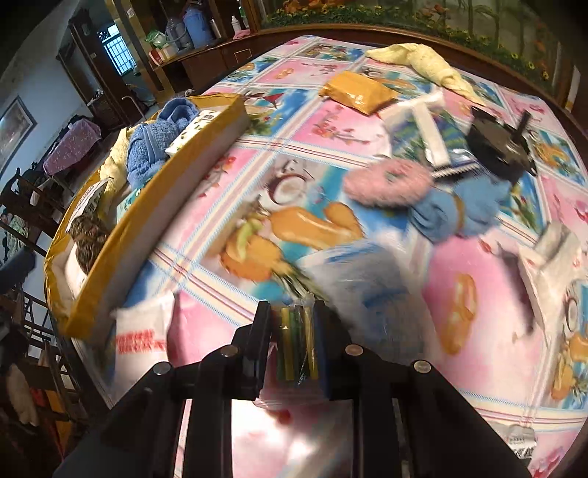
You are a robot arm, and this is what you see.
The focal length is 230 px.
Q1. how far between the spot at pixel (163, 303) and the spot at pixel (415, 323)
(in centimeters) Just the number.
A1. 16.7

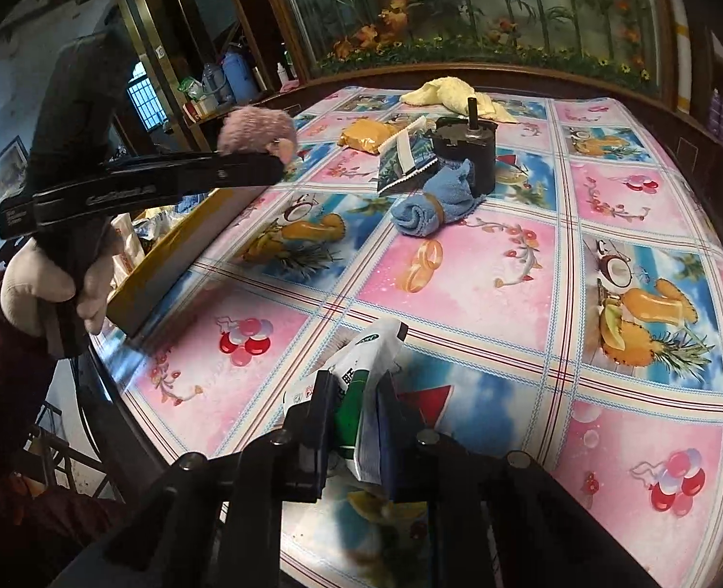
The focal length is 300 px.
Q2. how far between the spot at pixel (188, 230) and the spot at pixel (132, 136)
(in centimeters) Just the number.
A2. 375.2

